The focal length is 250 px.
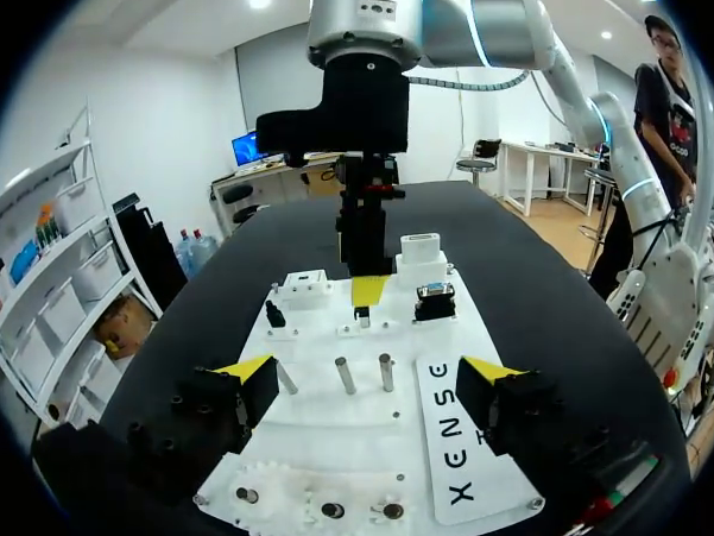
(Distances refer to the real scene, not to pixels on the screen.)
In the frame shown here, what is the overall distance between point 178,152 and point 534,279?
2.699m

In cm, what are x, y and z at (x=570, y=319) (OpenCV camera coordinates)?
(23.5, 5.7, 19.7)

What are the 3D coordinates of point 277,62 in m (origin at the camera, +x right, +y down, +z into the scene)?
(-1.042, -2.609, 2.266)

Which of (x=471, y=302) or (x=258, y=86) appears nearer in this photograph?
(x=471, y=302)

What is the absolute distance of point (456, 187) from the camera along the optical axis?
684 mm

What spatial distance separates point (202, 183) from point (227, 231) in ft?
2.134

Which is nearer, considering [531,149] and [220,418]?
[220,418]

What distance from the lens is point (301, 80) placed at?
240.0cm

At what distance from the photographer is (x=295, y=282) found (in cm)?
30.9

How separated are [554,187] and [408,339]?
11.882 feet

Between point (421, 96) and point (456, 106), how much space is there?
1.452 ft

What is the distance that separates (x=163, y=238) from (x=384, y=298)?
5.744 ft

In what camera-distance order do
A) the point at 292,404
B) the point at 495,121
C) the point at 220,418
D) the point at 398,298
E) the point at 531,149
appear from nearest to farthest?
the point at 220,418 < the point at 292,404 < the point at 398,298 < the point at 531,149 < the point at 495,121

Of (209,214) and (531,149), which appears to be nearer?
(531,149)

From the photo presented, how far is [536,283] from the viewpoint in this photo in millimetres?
261

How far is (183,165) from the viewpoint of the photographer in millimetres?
1858

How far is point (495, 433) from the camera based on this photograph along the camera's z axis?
6.2 cm

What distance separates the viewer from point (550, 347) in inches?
7.02

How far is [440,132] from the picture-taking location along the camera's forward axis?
100.72 inches

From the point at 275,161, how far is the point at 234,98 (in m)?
1.204

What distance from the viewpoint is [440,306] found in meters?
0.223

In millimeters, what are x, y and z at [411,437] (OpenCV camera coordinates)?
(38, 120, 145)

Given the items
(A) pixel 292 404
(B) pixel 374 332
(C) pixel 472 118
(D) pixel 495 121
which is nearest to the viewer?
(A) pixel 292 404
